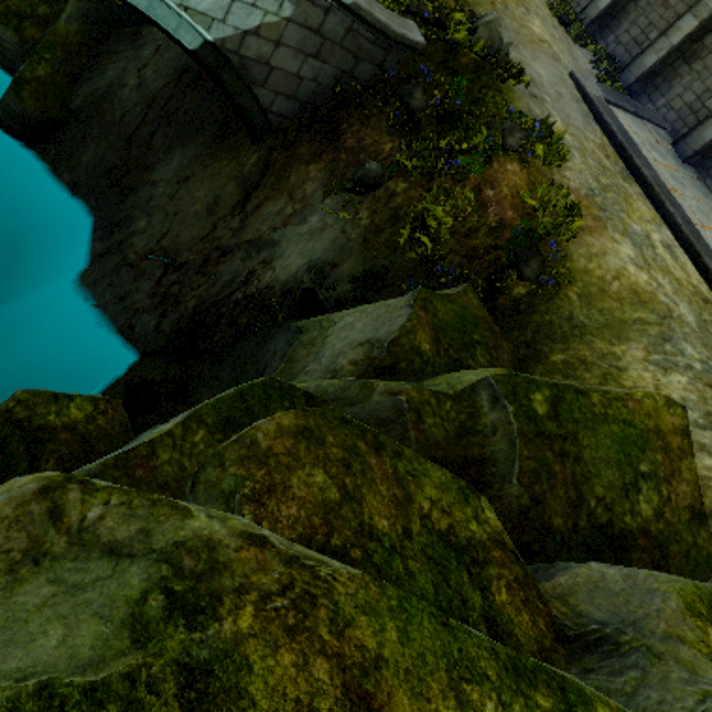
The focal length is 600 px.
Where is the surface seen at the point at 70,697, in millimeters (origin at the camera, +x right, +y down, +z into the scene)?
(-1120, 1332, 2272)

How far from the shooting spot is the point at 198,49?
10.9 meters

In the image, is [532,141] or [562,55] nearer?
[532,141]

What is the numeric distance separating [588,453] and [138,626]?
594 cm

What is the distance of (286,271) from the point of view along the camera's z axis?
12.5 meters

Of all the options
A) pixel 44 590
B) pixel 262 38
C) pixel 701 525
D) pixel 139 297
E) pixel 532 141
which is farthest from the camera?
pixel 139 297

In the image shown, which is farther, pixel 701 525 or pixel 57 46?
pixel 57 46

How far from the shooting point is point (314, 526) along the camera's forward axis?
14.6 ft

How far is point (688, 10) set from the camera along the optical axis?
1778 cm

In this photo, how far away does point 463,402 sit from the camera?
24.3ft

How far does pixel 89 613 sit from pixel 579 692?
2663 mm

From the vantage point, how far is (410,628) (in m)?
3.14

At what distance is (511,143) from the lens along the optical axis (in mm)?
12149

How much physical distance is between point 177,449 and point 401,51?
987 centimetres

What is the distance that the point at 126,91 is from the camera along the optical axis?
1459 centimetres

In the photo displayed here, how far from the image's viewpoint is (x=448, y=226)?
11613 mm

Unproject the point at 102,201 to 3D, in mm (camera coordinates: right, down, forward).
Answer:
(-6704, -4058, 15140)

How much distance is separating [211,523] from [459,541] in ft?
8.64

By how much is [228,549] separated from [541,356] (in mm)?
8831

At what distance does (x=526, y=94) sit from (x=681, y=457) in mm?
8977

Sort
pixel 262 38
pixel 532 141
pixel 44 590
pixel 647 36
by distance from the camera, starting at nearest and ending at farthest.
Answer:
pixel 44 590, pixel 262 38, pixel 532 141, pixel 647 36

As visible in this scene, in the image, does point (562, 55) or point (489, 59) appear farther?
point (562, 55)

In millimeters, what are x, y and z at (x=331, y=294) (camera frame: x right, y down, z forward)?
(-552, -1282, 12318)
